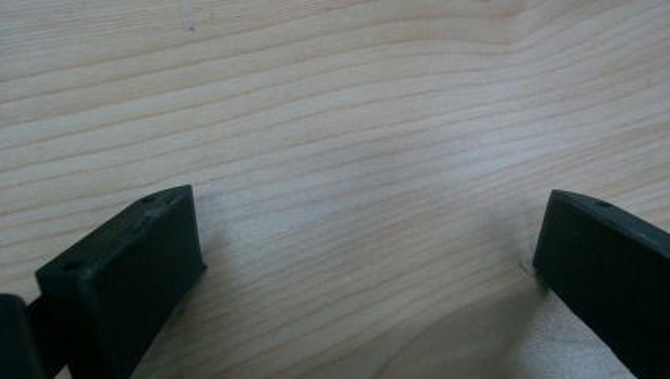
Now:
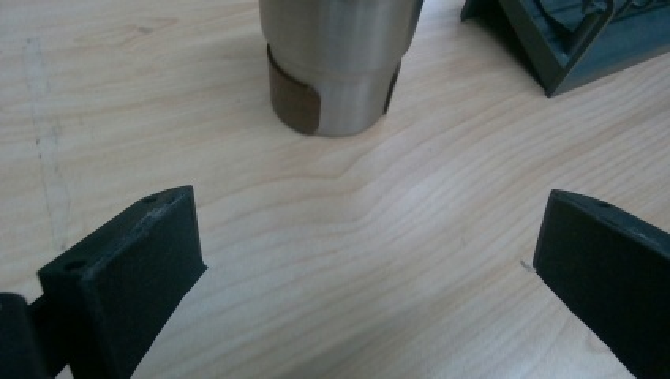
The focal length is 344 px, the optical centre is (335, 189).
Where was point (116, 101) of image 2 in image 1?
out of view
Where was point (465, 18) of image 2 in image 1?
out of view
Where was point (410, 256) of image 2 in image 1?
[574, 88]
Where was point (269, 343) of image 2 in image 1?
[403, 143]
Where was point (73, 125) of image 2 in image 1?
out of view
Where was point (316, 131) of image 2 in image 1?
out of view
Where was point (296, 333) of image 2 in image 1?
[434, 139]
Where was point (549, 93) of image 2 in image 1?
out of view
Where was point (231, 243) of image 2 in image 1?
[363, 47]
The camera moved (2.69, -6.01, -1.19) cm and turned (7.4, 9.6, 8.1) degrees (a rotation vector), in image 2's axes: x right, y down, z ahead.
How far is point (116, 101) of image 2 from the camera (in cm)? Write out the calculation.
Same point in image 1: out of view, so can't triangulate
Estimated depth ≈ 18.6 cm
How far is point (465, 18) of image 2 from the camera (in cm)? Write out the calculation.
Same point in image 1: out of view, so can't triangulate
Estimated depth ≈ 26.0 cm
